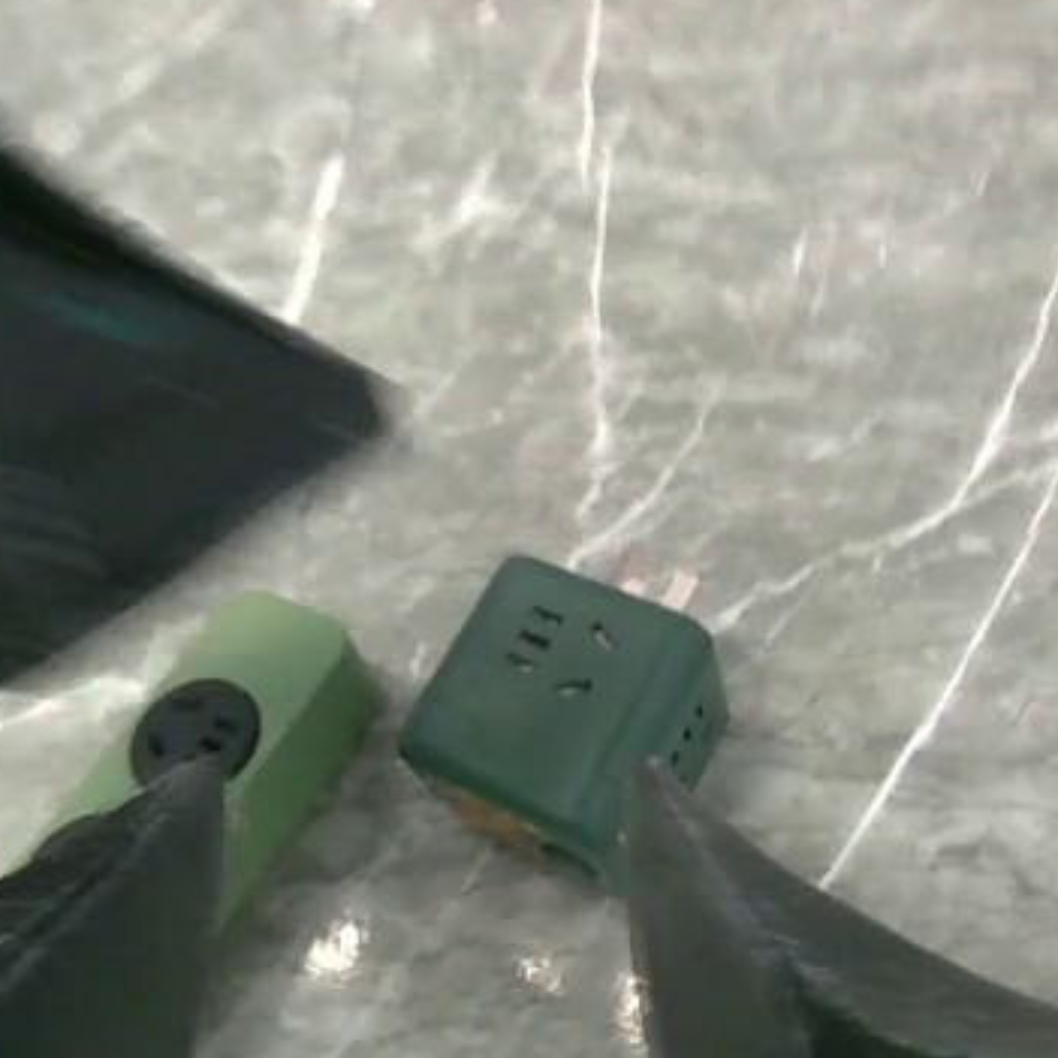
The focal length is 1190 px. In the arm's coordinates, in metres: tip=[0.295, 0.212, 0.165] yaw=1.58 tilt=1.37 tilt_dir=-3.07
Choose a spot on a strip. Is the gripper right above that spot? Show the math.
Strip: at (200, 727)
Spot straight below the gripper: (649, 1019)
Gap right in the image ≈ -0.105 m
Gap up in the image ≈ 0.073 m
Image right, in the arm's axes = (cos(yaw), sin(yaw)) = (cos(1.58), sin(1.58)) = (-0.009, 1.000)
Image up, in the arm's axes = (-sin(yaw), cos(yaw)) = (-1.000, -0.009)
Move = gap right * image right + gap up * image up = -0.105 * (-0.009, 1.000) + 0.073 * (-1.000, -0.009) = (-0.072, -0.106) m
Target = tip + move = (0.295, 0.212) + (-0.072, -0.106) = (0.223, 0.106) m
Length of the move = sqrt((-0.072)^2 + (-0.106)^2) = 0.128 m
Lined up (within 0.02 m)? 0.128 >= 0.02, so no
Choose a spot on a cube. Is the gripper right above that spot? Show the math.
Cube: at (565, 703)
Spot straight below the gripper: (649, 1019)
Gap right in the image ≈ -0.004 m
Gap up in the image ≈ 0.058 m
Image right, in the arm's axes = (cos(yaw), sin(yaw)) = (cos(1.58), sin(1.58)) = (-0.009, 1.000)
Image up, in the arm's axes = (-sin(yaw), cos(yaw)) = (-1.000, -0.009)
Move = gap right * image right + gap up * image up = -0.004 * (-0.009, 1.000) + 0.058 * (-1.000, -0.009) = (-0.058, -0.005) m
Target = tip + move = (0.295, 0.212) + (-0.058, -0.005) = (0.237, 0.207) m
Length of the move = sqrt((-0.058)^2 + (-0.005)^2) = 0.058 m
Lined up (within 0.02 m)? 0.058 >= 0.02, so no
